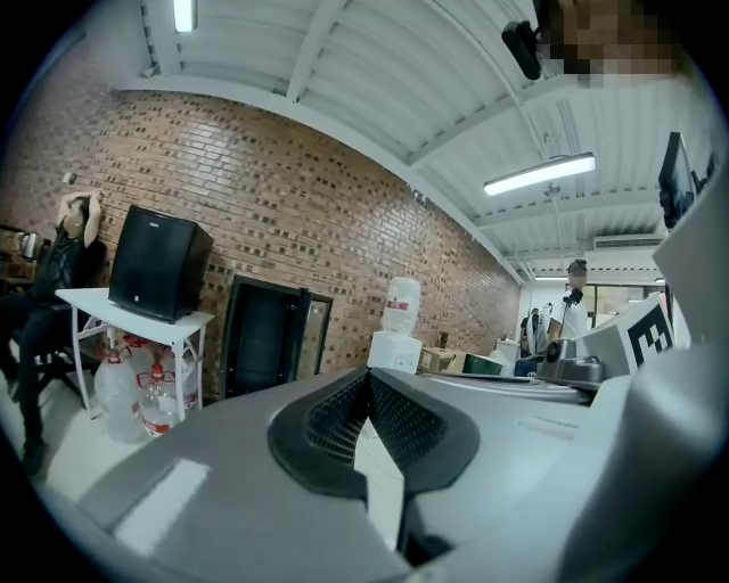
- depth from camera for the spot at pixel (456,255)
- Around 216.3 cm.
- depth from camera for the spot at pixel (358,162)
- Around 136.7 cm.
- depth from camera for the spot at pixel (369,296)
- Around 147.2 cm.
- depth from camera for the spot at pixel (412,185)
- Around 171.9 cm.
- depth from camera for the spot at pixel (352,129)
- Around 133.5 cm.
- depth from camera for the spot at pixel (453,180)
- Around 192.6 cm.
